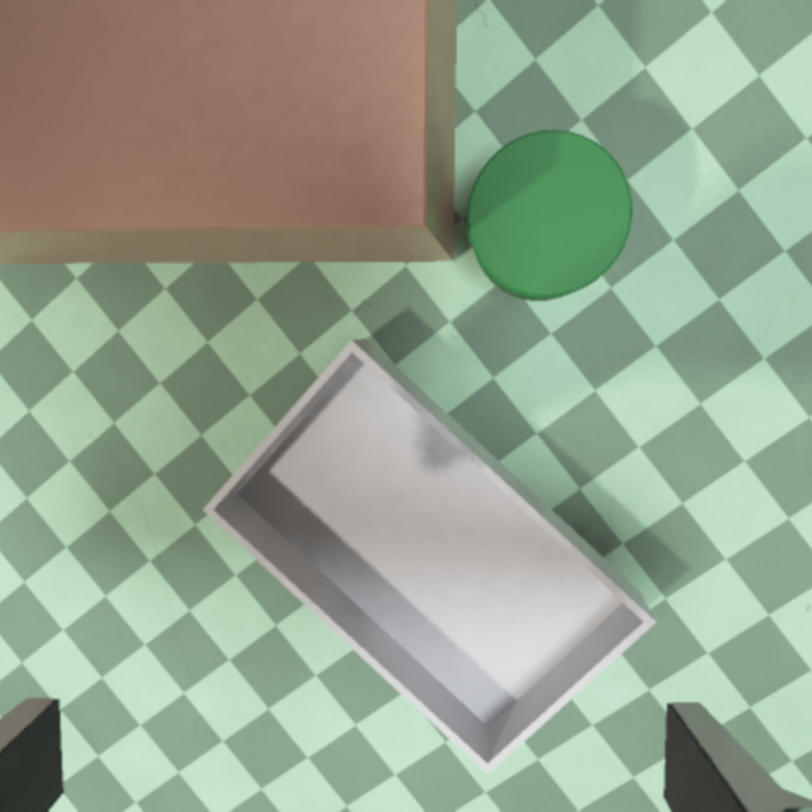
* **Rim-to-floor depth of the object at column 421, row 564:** 1.7 cm
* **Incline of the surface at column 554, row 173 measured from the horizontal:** 0°
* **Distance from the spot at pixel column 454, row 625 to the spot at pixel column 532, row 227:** 11.5 cm
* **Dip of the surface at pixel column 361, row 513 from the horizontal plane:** 0°
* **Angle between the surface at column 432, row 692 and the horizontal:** 90°
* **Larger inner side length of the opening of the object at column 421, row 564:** 10.3 cm
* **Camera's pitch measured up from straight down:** 11°
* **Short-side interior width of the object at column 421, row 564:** 5.9 cm
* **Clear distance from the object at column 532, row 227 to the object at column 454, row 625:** 3.5 cm
